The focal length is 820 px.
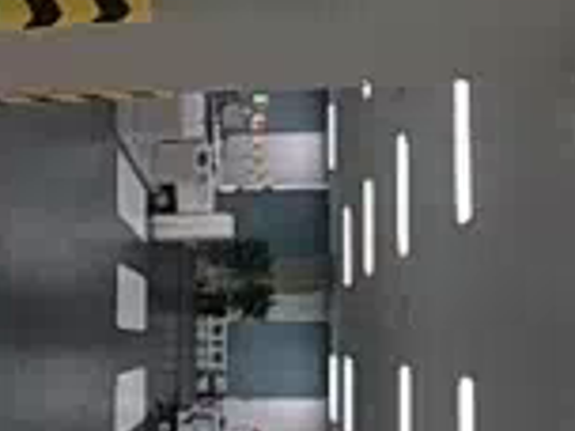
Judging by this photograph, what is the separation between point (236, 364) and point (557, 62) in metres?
7.697

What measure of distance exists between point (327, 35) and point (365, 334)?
760.8 centimetres

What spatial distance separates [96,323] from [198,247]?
4323 millimetres

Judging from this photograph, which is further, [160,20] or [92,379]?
[92,379]

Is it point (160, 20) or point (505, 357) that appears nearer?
point (160, 20)

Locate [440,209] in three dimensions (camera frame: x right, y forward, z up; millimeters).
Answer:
(1265, 7634, 28)

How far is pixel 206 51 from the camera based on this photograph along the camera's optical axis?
8.471 feet

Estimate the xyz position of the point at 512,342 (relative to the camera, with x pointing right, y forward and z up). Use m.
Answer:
(1.382, 5.605, -0.822)

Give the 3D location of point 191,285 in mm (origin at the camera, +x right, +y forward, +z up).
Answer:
(-1205, 10122, -864)

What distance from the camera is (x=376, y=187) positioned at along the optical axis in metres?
9.410

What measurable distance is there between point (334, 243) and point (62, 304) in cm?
574.2

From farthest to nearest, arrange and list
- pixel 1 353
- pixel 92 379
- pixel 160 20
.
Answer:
pixel 92 379
pixel 1 353
pixel 160 20

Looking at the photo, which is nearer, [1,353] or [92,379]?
[1,353]

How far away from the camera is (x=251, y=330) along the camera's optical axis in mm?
10085

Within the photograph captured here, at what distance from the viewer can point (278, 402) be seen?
32.854ft

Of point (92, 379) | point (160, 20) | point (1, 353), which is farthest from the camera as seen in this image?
point (92, 379)

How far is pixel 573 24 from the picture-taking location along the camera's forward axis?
8.424 feet

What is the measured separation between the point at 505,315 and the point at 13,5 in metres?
4.355

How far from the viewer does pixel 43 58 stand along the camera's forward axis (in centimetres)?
255.2

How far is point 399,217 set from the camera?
9.336 metres

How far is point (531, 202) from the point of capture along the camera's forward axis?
5.366 meters

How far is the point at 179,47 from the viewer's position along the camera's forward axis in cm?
254.0

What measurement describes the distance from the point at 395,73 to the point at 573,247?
2.173m
